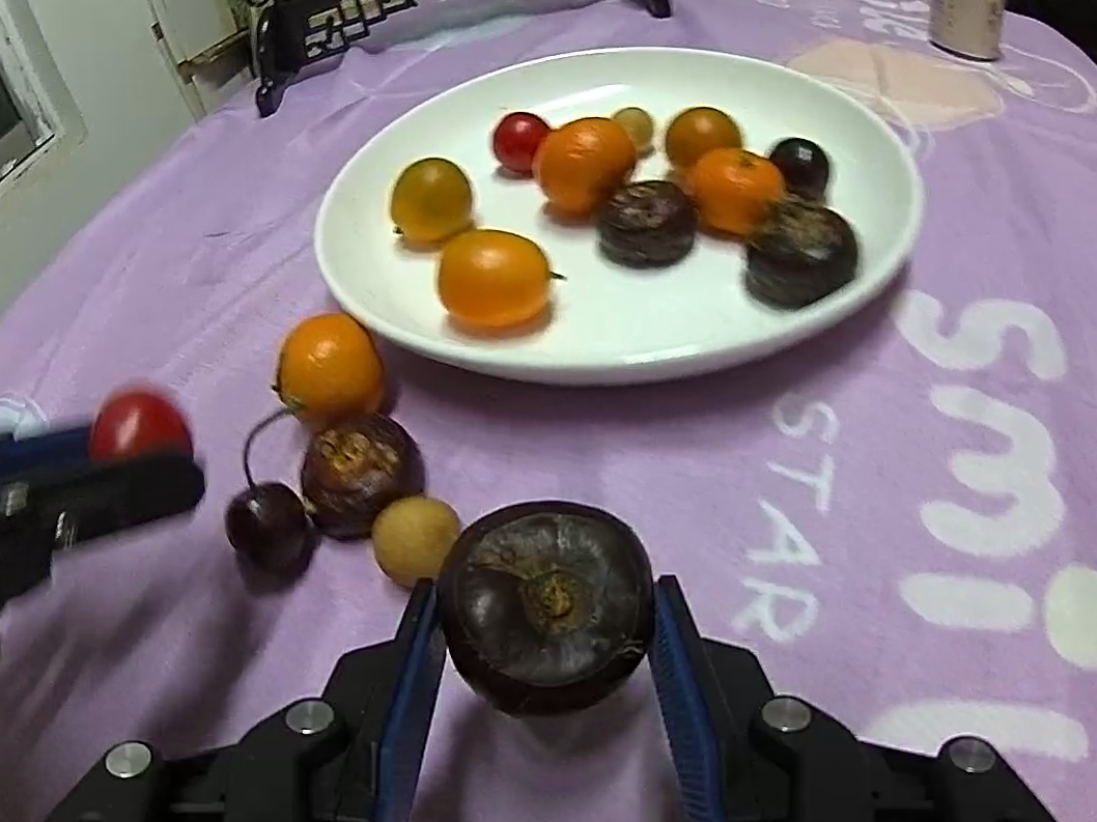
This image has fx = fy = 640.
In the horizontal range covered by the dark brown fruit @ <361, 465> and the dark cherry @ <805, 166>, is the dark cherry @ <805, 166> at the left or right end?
Right
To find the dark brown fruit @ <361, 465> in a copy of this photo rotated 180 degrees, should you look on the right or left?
Right
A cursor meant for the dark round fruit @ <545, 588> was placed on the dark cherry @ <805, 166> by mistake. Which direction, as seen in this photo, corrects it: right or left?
Left
